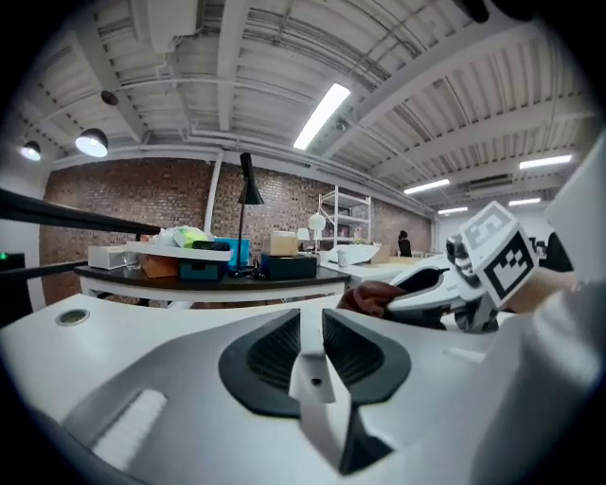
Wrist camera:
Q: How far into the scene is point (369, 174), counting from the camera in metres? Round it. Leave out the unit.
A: 3.5
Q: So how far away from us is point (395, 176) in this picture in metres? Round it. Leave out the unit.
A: 3.5
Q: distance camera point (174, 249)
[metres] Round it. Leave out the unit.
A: 0.4
